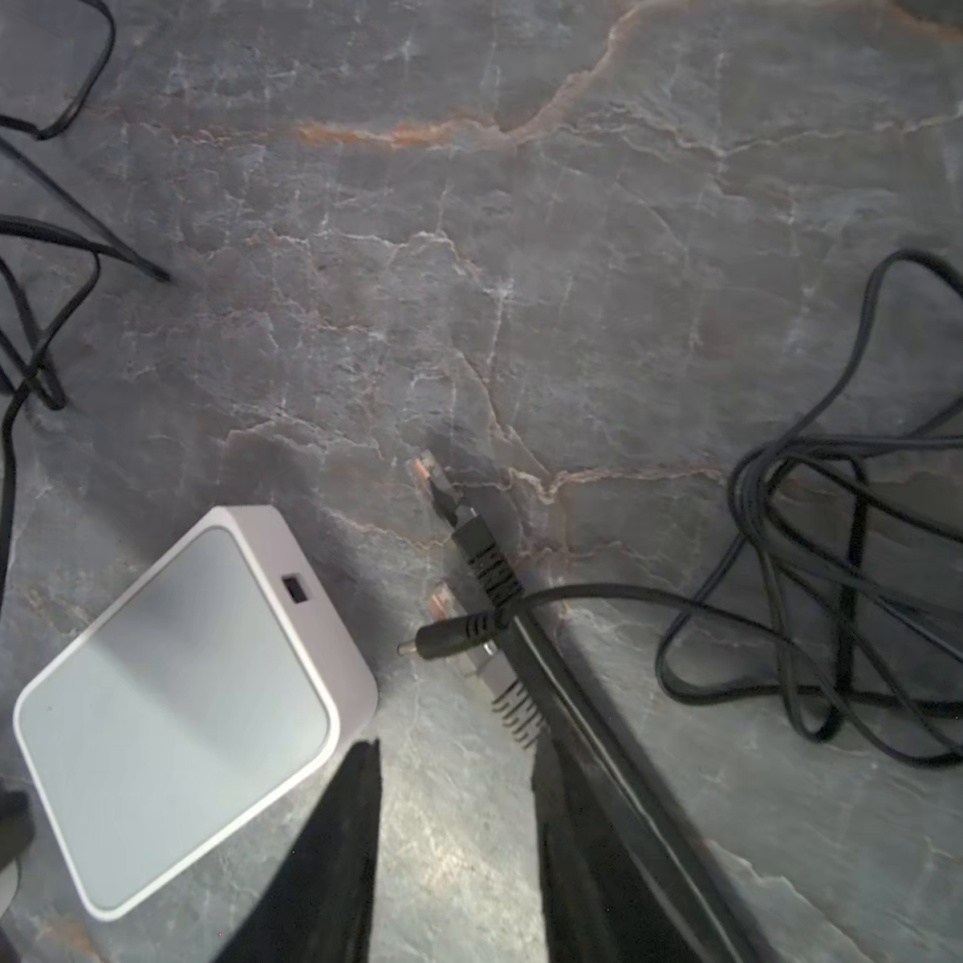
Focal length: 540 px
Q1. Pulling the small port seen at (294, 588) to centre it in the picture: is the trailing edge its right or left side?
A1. left

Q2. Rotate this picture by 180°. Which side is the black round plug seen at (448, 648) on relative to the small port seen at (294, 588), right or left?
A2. left

